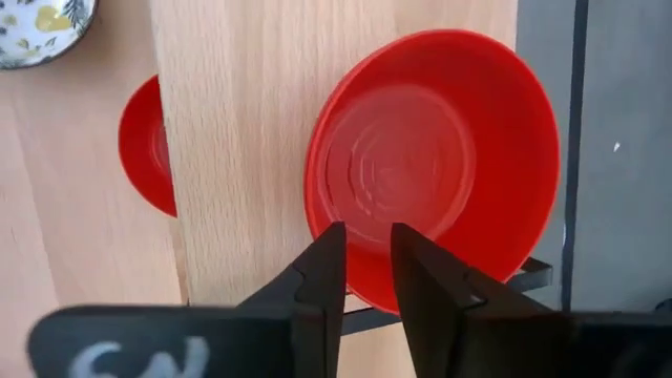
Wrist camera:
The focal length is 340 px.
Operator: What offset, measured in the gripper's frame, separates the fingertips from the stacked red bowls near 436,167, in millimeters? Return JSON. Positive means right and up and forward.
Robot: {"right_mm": 45, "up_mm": 1, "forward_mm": 86}
